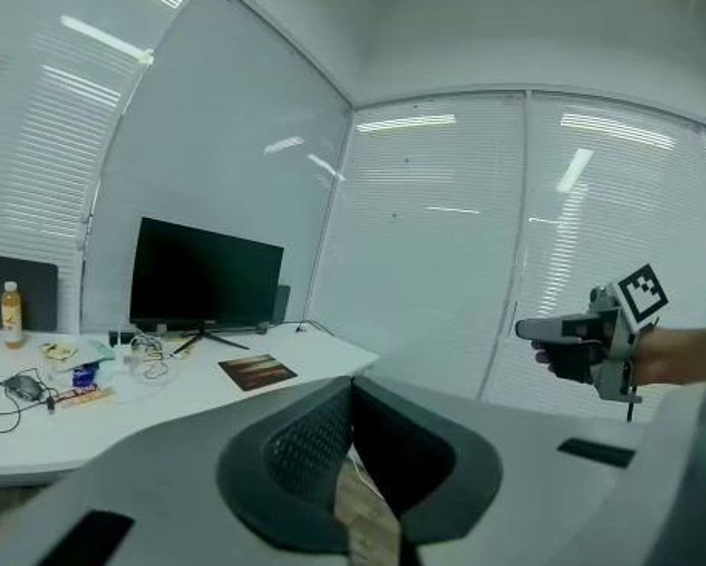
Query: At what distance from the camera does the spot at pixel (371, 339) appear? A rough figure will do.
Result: 1339 mm.
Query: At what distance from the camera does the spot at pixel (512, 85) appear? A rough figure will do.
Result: 889 mm.
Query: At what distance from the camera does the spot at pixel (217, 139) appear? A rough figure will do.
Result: 825 mm.
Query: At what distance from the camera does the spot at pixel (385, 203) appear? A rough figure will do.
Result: 1320 mm.
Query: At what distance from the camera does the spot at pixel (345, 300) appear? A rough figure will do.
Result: 1444 mm.
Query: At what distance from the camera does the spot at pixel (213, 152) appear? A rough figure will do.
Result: 836 mm.
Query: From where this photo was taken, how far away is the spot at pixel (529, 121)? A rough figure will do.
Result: 883 mm.
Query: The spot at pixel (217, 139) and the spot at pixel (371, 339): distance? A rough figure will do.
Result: 1289 mm.
